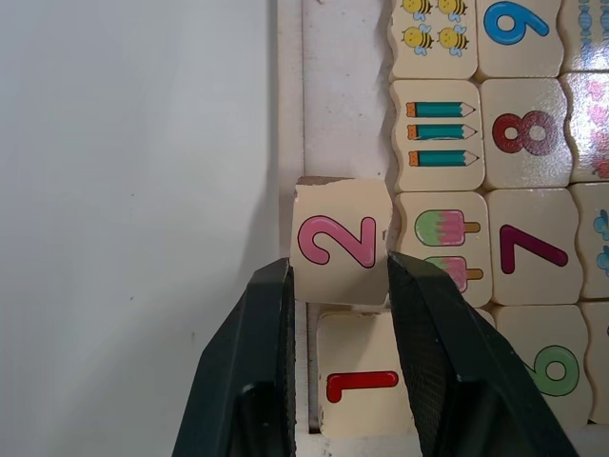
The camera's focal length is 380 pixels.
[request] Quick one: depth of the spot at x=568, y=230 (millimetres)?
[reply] About 115 mm.
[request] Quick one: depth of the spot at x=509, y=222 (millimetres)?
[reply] About 114 mm.
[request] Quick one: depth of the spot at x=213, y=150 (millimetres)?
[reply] About 119 mm.
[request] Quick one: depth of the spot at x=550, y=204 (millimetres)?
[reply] About 115 mm.
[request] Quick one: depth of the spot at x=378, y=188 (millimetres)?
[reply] About 101 mm.
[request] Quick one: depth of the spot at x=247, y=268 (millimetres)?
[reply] About 116 mm.
